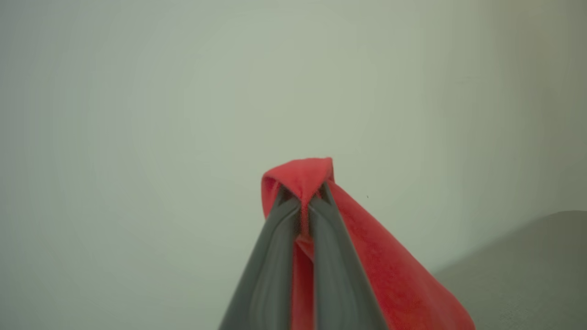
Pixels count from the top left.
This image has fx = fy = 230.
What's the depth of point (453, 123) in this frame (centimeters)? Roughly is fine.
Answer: Looks like 62 cm.
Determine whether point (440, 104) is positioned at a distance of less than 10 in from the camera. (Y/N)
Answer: N
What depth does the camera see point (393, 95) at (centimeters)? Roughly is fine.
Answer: Around 54 cm.
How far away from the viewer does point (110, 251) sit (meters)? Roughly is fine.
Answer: 0.47 m, roughly.
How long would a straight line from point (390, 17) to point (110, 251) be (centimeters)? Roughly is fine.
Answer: roughly 82 cm
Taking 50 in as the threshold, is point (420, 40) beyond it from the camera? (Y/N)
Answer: N
